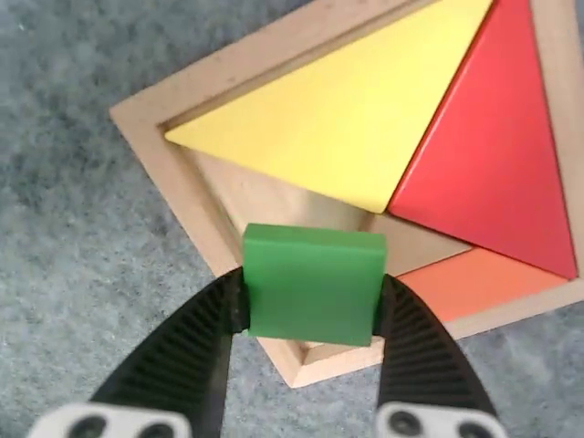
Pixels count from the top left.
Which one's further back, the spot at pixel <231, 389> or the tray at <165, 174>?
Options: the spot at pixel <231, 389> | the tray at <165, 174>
the spot at pixel <231, 389>
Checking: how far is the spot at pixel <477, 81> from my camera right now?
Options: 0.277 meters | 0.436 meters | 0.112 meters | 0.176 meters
0.112 meters
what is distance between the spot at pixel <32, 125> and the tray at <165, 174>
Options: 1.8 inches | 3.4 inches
1.8 inches
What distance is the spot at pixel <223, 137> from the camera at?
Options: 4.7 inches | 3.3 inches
4.7 inches
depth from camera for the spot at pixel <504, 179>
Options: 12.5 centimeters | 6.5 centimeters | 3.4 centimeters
12.5 centimeters
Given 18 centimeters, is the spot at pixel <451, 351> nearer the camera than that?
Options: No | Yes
Yes
